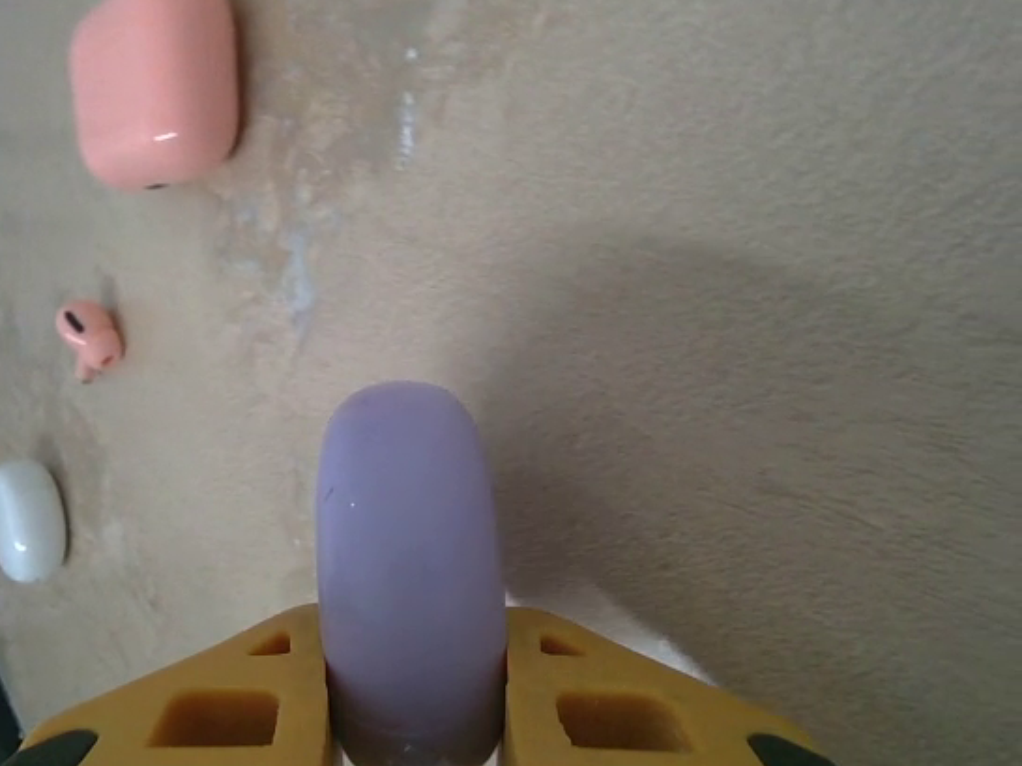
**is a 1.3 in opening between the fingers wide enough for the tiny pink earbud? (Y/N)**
Y

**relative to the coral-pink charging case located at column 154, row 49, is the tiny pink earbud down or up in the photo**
down

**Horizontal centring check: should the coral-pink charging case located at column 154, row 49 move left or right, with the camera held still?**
right

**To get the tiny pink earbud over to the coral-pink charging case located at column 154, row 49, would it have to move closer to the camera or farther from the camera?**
closer

